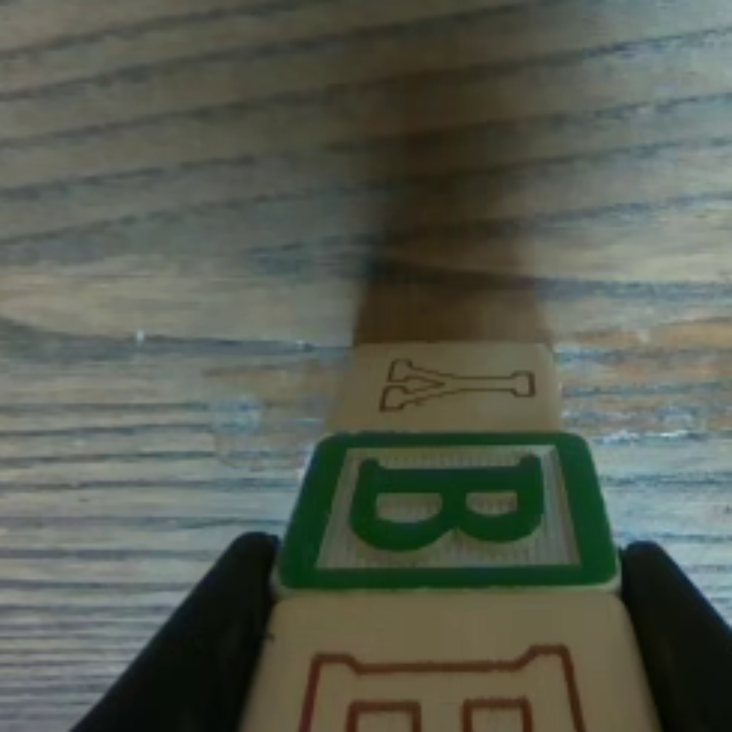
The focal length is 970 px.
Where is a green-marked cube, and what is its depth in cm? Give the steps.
Location: (431, 509)
Endpoints: (294, 512), (605, 512)
Span in pixels = 605 - 294 = 311 px
True span: about 2.9 cm
Distance from the camera = focal length * true span / span in pixels = 970 * 2.9 / 311 = 9.0 cm
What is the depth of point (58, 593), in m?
0.15
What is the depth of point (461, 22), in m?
0.13
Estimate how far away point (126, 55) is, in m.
0.13
